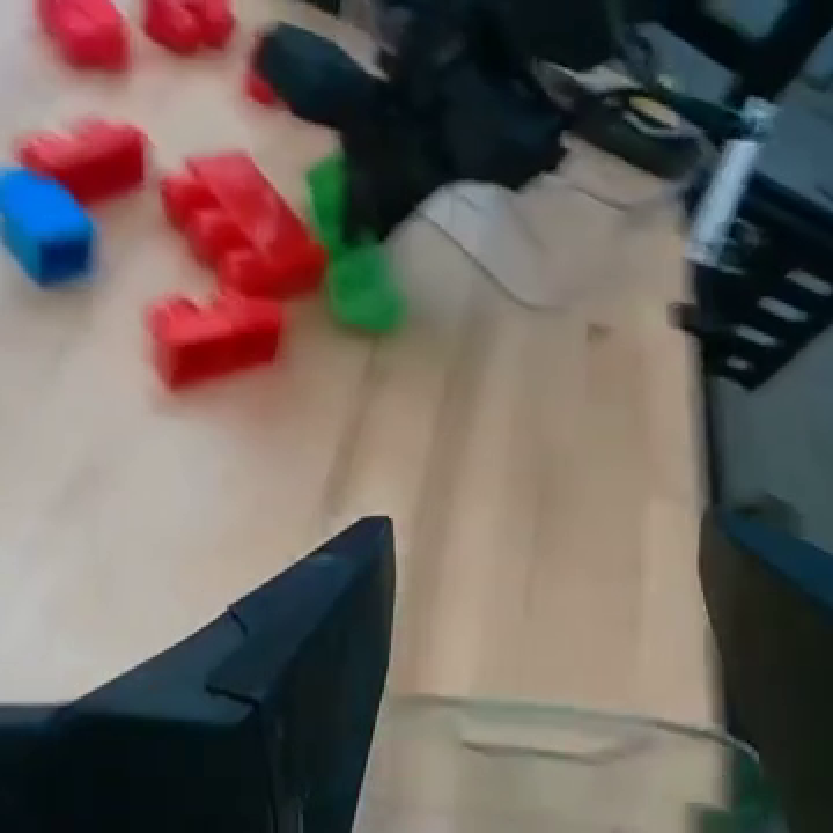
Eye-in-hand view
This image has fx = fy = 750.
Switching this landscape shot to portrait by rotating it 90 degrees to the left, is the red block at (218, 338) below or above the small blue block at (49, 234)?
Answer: above
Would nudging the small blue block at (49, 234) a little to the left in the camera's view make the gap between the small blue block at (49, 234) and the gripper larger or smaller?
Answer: larger
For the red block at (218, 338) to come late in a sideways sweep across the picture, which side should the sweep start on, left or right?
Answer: right
